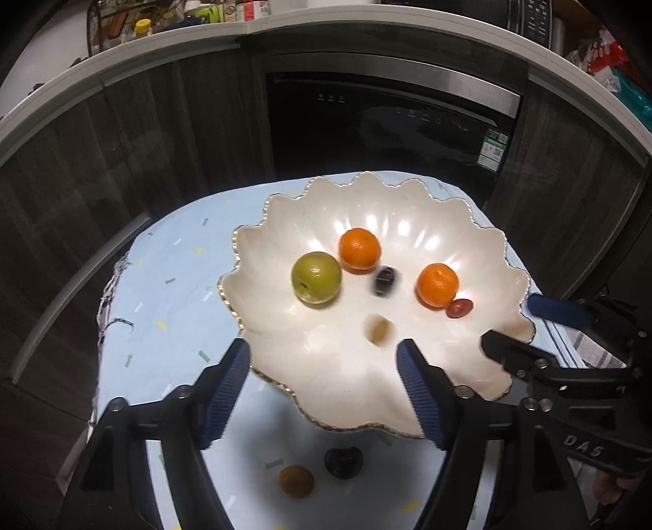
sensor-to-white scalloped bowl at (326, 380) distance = 19 centimeters
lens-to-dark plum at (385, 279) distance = 23 centimeters
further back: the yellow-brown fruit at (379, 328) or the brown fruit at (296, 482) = the yellow-brown fruit
